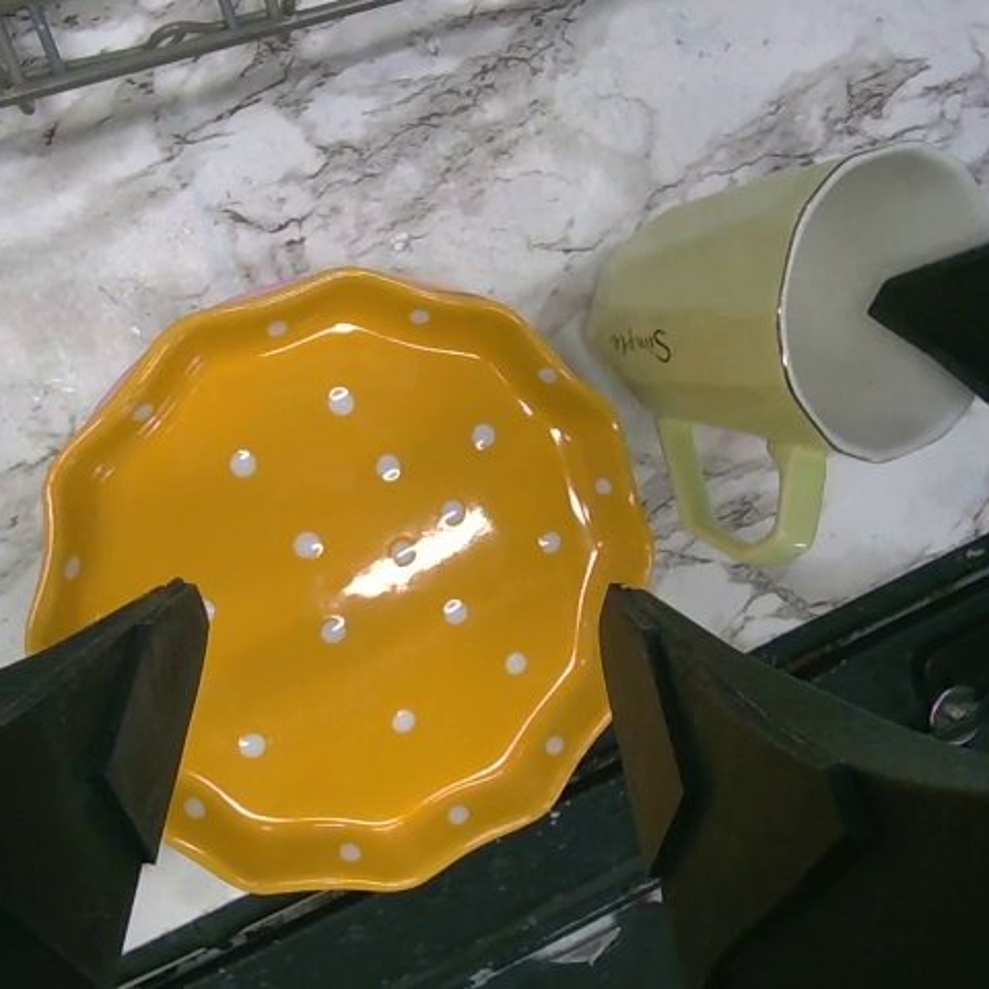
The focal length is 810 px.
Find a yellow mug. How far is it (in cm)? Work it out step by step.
Pixel: (730, 308)
Edge pixels: (744, 186), (885, 461)
Size in pixels = √((885 - 744)² + (461 - 186)²) = 309 px
Physical size ≈ 8.7 cm
Distance = focal length × physical size / size in pixels = 810 × 8.7 / 309 = 22.8 cm
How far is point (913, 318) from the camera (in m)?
0.239
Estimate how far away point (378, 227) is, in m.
0.292
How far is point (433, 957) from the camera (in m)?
0.352
